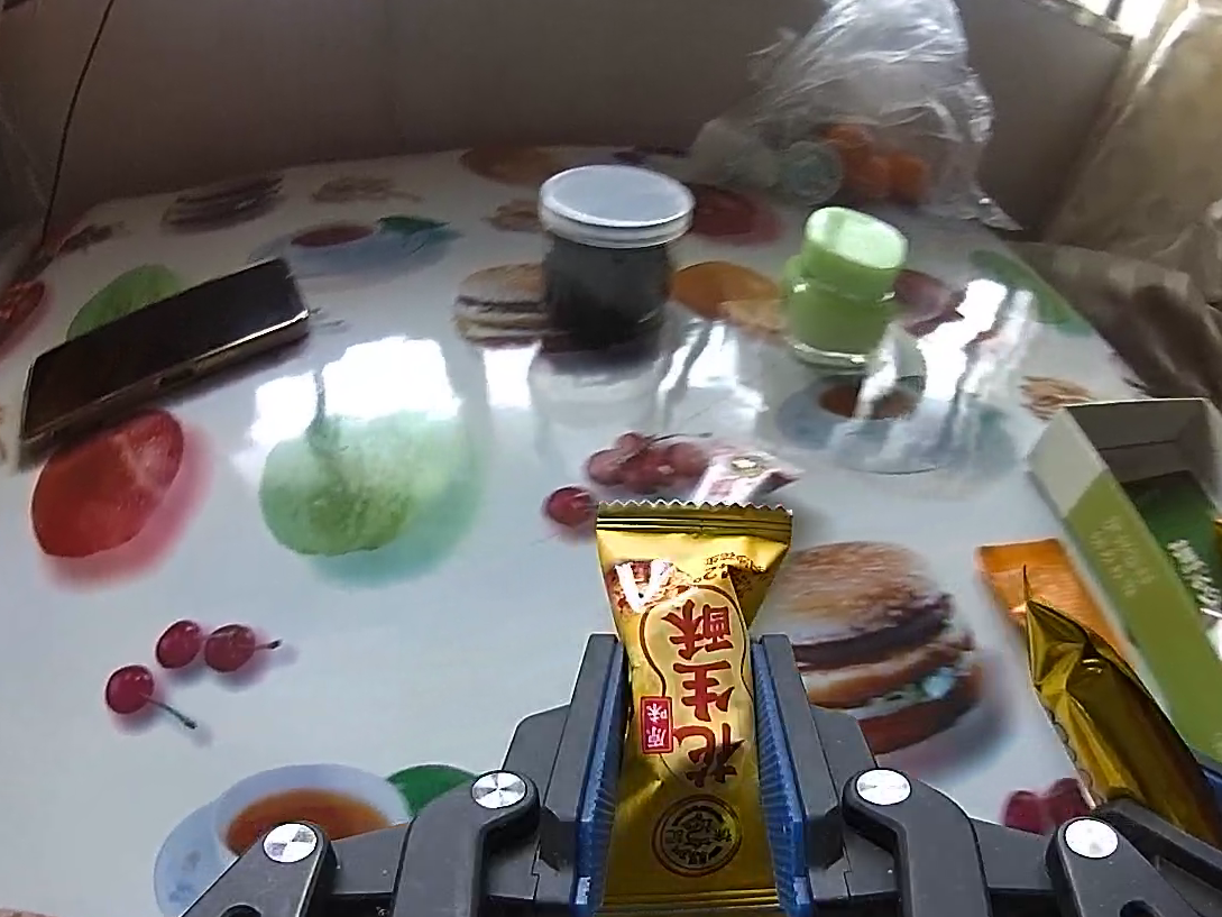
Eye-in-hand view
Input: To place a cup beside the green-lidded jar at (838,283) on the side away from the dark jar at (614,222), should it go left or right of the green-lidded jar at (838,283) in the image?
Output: right
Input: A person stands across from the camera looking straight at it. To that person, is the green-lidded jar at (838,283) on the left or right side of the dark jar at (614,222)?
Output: left
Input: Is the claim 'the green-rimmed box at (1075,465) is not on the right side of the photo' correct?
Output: no
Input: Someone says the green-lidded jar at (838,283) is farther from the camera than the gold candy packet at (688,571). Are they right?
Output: yes
